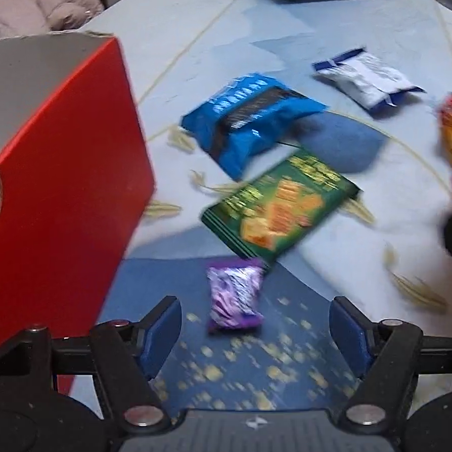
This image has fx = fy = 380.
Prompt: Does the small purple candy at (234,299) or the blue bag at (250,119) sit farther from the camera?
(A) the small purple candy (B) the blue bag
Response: (B)

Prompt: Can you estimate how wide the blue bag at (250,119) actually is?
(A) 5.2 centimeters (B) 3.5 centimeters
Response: (A)

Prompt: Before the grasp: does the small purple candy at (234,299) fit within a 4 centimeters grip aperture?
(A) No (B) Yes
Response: (B)

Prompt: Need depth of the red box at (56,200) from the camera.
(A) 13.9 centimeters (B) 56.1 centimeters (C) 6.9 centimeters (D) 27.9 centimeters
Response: (A)

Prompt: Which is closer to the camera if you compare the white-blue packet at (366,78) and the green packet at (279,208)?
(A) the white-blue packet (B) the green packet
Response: (B)

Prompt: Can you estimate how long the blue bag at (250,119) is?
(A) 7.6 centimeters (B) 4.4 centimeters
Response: (A)

